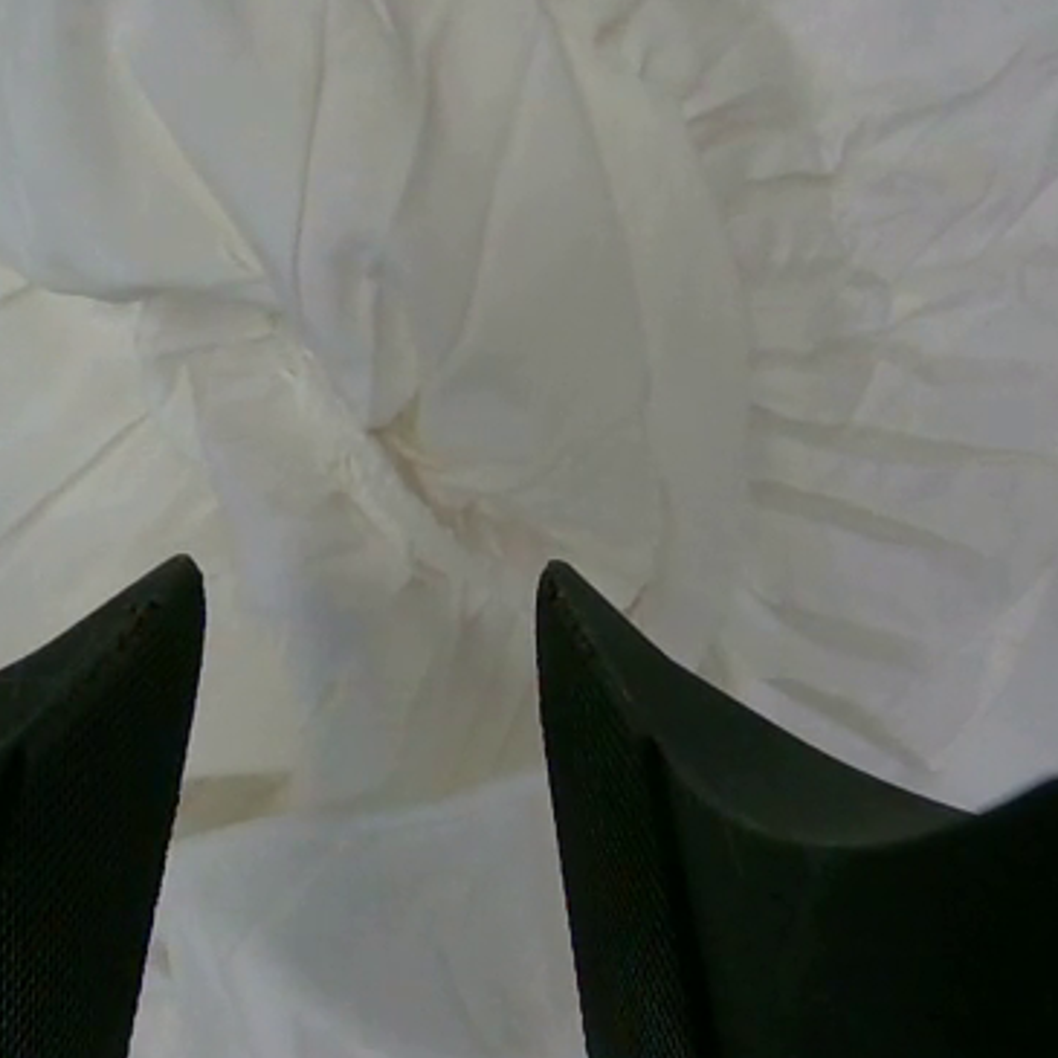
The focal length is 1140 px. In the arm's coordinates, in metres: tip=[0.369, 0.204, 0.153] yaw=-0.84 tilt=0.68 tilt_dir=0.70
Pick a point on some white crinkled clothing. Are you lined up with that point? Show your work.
White crinkled clothing: at (195, 157)
Spot straight below the gripper: (379, 410)
Error right in the picture ≈ -0.025 m
Error up in the picture ≈ 0.056 m
Picture right, in the arm's axes = (cos(yaw), sin(yaw)) = (cos(-0.84), sin(-0.84)) = (0.667, -0.745)
Picture up, in the arm's axes = (-sin(yaw), cos(yaw)) = (0.745, 0.667)
Move = error right * picture right + error up * picture up = -0.025 * (0.667, -0.745) + 0.056 * (0.745, 0.667) = (0.025, 0.056) m
Goal = tip + move = (0.369, 0.204) + (0.025, 0.056) = (0.394, 0.260) m
Length of the move = sqrt(0.025^2 + 0.056^2) = 0.061 m
Lined up (within 0.02 m)? 0.061 >= 0.02, so no
